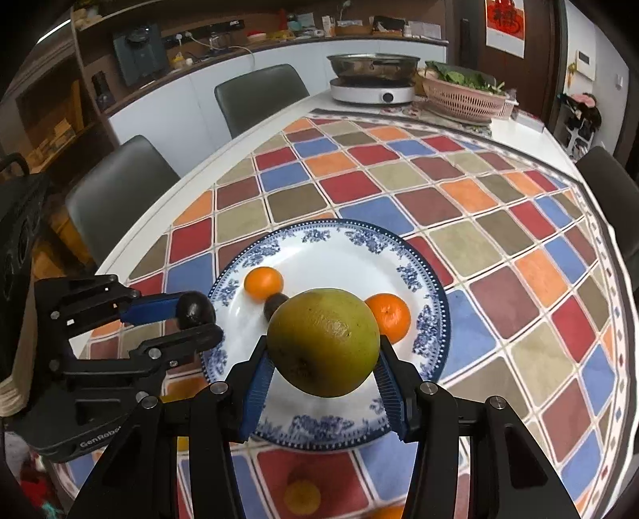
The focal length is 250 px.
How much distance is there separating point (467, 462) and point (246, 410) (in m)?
0.17

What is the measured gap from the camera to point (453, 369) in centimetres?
16.5

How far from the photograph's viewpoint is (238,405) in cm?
7.2

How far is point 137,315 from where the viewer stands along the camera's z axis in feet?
0.41

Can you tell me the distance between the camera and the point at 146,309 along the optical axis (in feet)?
0.42

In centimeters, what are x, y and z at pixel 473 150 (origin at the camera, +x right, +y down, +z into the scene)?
(28.5, -23.7, 35.9)

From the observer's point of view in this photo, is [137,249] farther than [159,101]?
No

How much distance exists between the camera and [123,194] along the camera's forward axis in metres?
0.54

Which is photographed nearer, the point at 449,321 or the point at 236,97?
the point at 449,321

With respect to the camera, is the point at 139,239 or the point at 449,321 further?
the point at 139,239

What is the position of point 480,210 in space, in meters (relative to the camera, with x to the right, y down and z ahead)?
(0.202, -0.082, 0.262)

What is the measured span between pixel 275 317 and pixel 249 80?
0.87 metres

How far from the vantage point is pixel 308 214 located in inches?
11.33

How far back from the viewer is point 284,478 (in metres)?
0.13

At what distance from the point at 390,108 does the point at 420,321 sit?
58.1 cm

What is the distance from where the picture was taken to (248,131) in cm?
51.2

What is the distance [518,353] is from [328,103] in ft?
2.35

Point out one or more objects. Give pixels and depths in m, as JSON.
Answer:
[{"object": "large green pear", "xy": [324, 342], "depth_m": 0.090}]
